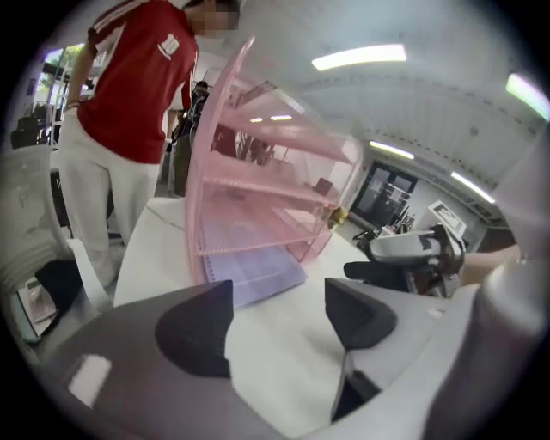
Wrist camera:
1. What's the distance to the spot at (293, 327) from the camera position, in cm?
~15.5 centimeters
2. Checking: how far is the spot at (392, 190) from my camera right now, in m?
~3.794 meters
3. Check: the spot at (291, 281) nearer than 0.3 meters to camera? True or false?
true
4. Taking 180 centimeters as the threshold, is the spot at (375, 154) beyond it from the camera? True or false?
true
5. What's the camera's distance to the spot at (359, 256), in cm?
~44.7 centimeters
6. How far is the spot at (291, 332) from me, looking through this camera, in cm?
~14.8 centimeters
